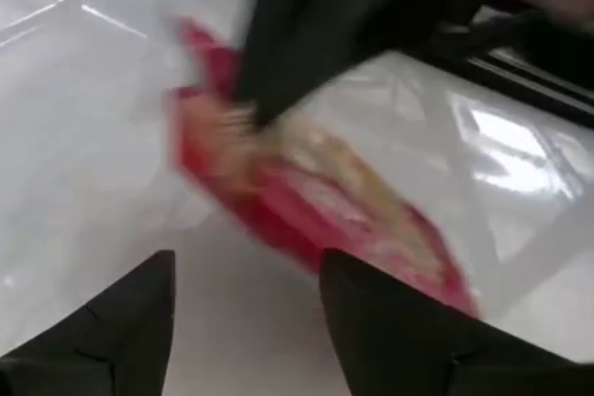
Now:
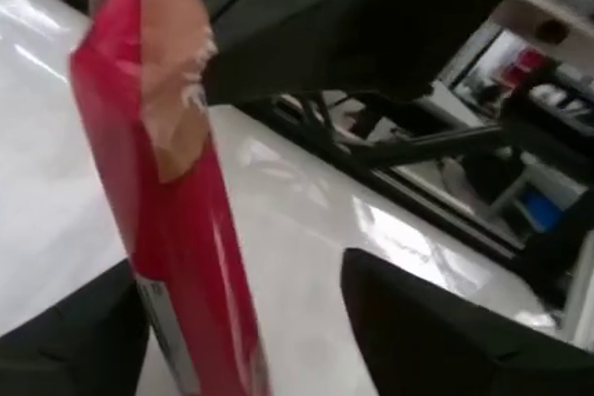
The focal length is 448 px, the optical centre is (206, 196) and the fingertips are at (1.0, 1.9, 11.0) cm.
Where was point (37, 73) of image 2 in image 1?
[107, 28]
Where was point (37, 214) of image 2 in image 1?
[130, 155]
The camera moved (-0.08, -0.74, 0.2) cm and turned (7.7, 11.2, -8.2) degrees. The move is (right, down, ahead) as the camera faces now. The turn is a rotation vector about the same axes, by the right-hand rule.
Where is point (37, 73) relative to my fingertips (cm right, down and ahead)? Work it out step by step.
Match in image 1: (107, 28)
Lens distortion: small
With the camera's turn undone = (107, 28) rotated by (-7.7, -11.2, 8.2) degrees = (38, 67)
Disparity in y = 67 - 73 = -6 px, too small to triangulate
Depth by eye ~ 31.9 cm
Right of the camera = (x - centre x) * depth / focal length = (37 - 206) * 31.9 / 448 = -12.0 cm
Down from the camera = (y - centre y) * depth / focal length = (73 - 196) * 31.9 / 448 = -8.8 cm
Offset = (right, down, depth) - fingertips = (-12.0, -8.8, 31.9) - (1.0, 1.9, 11.0) = (-13.0, -10.7, 20.9) cm
Between the fingers? no
